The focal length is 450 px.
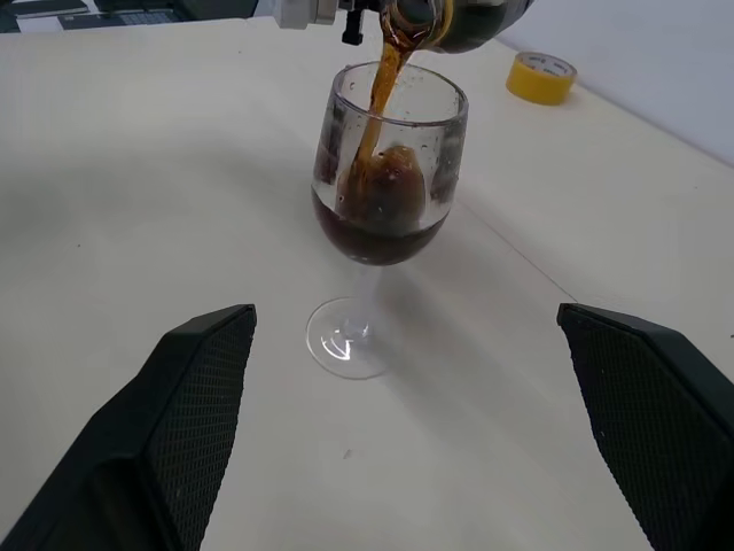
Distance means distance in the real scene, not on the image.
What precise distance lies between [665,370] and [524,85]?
0.666 metres

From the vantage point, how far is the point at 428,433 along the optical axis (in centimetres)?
27.9

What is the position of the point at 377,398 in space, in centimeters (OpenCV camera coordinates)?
(1.2, 8.1, 29.1)

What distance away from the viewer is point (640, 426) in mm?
74

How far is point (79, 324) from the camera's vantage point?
0.972ft

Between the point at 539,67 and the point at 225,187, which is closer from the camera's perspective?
the point at 225,187

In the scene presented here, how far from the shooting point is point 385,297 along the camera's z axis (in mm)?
351

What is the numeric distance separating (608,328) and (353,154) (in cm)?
13.4

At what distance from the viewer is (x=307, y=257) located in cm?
36.9

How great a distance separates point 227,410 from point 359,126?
134mm

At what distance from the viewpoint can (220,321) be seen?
0.286ft

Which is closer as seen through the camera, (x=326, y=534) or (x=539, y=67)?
(x=326, y=534)

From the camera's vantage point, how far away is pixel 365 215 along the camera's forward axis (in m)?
0.205

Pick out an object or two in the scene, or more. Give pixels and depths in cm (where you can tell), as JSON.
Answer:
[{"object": "clear stemmed wine glass", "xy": [385, 194]}, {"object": "drink", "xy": [369, 171], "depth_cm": 19.5}]

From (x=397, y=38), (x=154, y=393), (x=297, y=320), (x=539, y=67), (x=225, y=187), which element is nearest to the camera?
(x=154, y=393)

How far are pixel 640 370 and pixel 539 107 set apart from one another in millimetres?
655

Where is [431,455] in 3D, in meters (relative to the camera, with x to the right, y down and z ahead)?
(0.043, 0.109, 0.270)

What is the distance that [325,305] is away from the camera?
337 mm
